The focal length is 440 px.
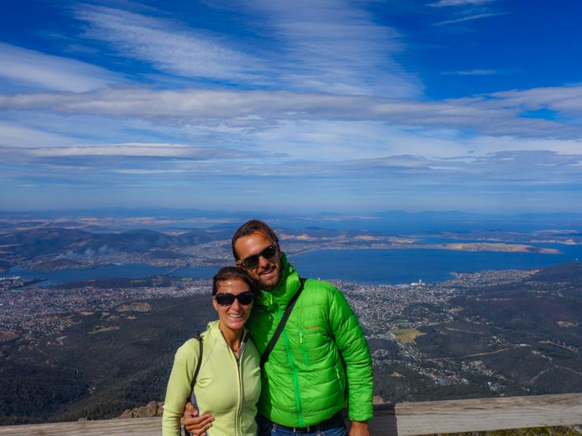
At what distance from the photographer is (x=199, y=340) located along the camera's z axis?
310 cm

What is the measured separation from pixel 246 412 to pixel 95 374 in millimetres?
53010

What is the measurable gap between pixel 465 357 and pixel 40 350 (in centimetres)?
5533

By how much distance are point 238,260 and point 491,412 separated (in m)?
2.49

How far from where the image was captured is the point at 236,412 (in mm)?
3101

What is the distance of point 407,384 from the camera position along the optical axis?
1520 inches

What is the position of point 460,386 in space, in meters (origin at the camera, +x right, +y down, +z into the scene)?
(15.02, 15.02, 39.10)

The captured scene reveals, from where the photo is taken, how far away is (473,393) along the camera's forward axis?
35.3 m

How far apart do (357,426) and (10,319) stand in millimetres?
88940

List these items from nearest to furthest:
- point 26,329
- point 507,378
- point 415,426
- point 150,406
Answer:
point 415,426 → point 150,406 → point 507,378 → point 26,329

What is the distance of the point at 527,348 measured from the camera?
58.7 metres

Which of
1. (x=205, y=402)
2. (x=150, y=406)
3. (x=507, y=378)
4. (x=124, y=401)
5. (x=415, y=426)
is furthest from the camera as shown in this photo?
(x=507, y=378)

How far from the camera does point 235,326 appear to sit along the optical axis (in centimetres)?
315

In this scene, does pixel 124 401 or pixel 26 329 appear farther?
pixel 26 329

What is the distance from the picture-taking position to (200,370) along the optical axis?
3041 millimetres

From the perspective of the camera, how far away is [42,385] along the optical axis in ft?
139

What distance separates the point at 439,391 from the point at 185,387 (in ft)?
122

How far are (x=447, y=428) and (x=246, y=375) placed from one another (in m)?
1.79

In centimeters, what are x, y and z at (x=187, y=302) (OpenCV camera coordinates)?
(-1809, 1477, 7582)

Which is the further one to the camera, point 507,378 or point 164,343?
point 164,343

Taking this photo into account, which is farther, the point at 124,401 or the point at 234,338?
the point at 124,401

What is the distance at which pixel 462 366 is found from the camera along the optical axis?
169 feet

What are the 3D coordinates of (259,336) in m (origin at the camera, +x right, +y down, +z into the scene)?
(-0.25, 0.94, 3.45)
